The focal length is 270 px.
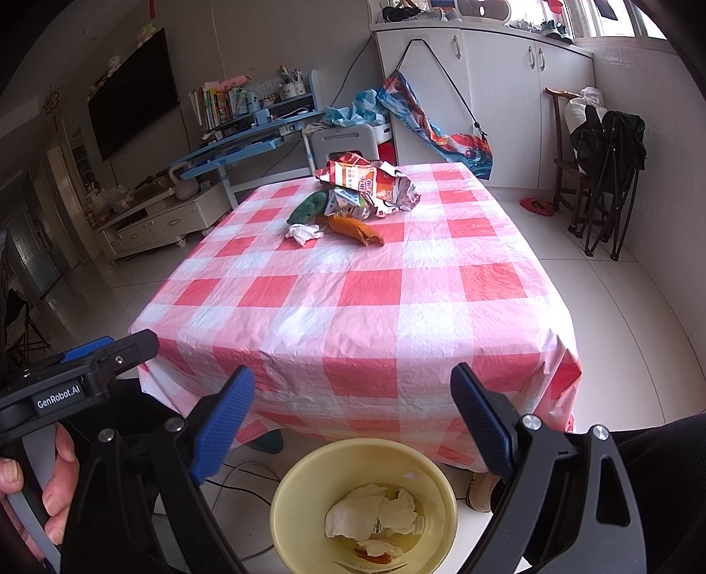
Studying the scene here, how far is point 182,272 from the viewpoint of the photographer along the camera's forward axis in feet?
1.18

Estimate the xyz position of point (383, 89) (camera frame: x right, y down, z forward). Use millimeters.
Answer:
(144, -948, 972)

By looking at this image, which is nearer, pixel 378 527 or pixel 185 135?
pixel 378 527

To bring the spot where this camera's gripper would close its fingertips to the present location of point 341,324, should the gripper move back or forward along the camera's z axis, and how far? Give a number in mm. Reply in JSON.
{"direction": "forward", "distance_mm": 91}

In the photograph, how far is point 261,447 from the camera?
1.680 ft

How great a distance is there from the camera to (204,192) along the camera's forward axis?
55.87 inches

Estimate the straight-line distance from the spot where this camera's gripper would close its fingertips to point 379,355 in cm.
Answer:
6.8

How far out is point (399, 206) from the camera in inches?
14.33

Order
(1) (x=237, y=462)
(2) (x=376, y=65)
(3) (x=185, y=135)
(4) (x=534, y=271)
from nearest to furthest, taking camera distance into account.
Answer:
(4) (x=534, y=271) < (1) (x=237, y=462) < (2) (x=376, y=65) < (3) (x=185, y=135)

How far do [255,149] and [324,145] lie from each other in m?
0.38

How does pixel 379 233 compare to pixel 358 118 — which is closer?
pixel 379 233

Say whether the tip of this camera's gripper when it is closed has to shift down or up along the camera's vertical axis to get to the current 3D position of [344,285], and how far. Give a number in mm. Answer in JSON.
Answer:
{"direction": "up", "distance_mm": 47}

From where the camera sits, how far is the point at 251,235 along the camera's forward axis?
16.11 inches

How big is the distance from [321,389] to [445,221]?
25.2 cm

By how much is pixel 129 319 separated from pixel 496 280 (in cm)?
162.6

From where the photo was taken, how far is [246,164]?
1.53m

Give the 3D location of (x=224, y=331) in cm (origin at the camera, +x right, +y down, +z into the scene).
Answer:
(-12.2, 3.4, 23.9)

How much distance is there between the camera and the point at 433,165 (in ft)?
1.70

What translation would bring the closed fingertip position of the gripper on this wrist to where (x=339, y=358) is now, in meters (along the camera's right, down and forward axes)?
(-0.011, 0.010, 0.071)

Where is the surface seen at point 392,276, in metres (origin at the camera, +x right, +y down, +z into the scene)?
(0.039, -0.019, 0.260)

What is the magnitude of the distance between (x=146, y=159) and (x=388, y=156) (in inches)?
77.48

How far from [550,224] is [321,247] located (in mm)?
1265

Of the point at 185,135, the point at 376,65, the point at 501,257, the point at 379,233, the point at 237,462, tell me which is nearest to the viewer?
the point at 501,257

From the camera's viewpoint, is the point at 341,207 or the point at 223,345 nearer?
the point at 223,345

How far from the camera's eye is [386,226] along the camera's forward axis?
345 mm

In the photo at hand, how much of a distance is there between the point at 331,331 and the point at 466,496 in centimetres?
46.0

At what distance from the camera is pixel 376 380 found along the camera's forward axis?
0.671 ft
